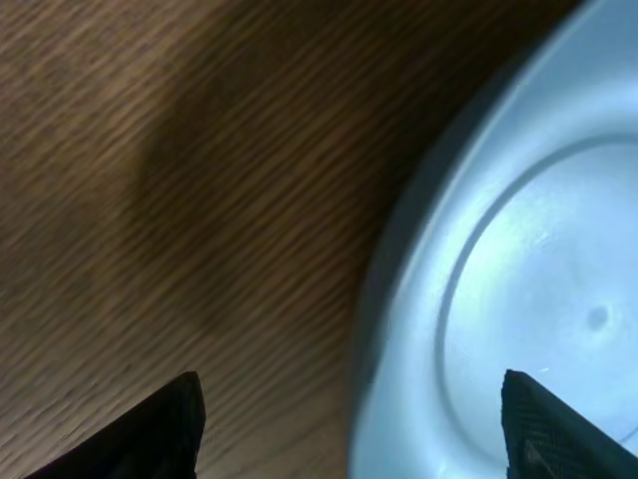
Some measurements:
[request] Figure out whether pixel (213, 212) or pixel (610, 261) is nearer the camera.
[reply] Pixel (213, 212)
[request] Quick one: depth of pixel (118, 393)?
[reply] About 4.1 inches
[request] Determine whether pixel (59, 319) is positioned at a distance of less than 2 inches from the camera.
[reply] No
[request] Tell me the distance from the camera to pixel (277, 141).
[reply] About 3.9 inches
[request] what depth is pixel (241, 186) at
[reply] About 3.9 inches
[request] I need the actual distance from pixel (241, 186) to pixel (59, 319), not the on-screen one.
[reply] About 1.9 inches
